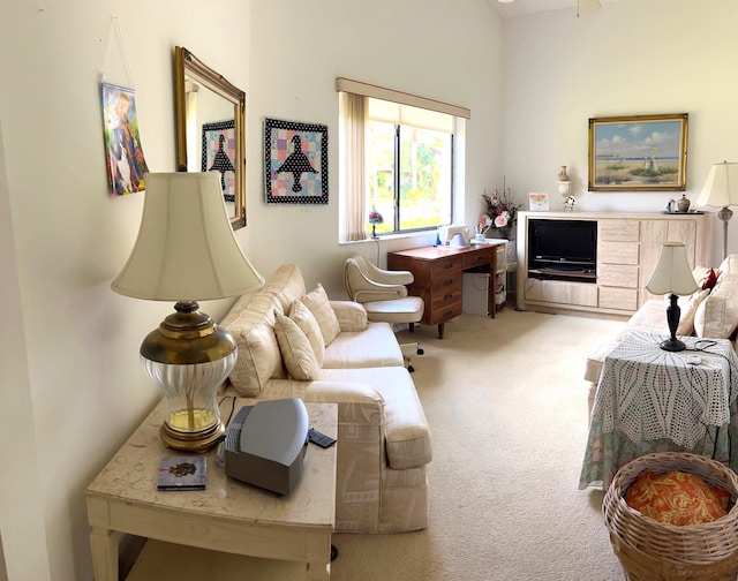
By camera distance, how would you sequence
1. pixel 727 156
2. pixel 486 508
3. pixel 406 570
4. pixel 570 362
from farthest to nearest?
pixel 727 156 → pixel 570 362 → pixel 486 508 → pixel 406 570

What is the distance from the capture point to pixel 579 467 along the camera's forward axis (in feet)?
10.2

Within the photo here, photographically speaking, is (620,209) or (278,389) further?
(620,209)

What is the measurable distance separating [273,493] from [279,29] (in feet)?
11.0

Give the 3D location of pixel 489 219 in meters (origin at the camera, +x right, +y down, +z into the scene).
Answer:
(1.32, -0.78, 6.74)

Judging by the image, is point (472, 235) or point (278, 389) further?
point (472, 235)

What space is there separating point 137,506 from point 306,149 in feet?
10.6

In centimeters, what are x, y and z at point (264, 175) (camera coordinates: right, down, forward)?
(-70, -76, 409)

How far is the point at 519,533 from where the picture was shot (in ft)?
8.26

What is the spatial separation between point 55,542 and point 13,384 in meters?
0.48

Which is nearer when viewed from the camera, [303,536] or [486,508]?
[303,536]

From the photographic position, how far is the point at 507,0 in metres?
4.07

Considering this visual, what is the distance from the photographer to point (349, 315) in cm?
403

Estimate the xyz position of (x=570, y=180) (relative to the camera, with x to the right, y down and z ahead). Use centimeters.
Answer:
(224, -122, 682)

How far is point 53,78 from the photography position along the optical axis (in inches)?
59.1

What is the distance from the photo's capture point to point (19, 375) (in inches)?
52.7

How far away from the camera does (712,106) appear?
6051mm

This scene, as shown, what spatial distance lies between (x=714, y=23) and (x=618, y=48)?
0.88 metres

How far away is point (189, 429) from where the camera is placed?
1.83m

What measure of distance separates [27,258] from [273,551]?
3.01 feet

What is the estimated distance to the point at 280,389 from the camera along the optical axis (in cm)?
246

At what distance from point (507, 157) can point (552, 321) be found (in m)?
2.13

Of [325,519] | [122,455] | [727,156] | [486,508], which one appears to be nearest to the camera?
[325,519]
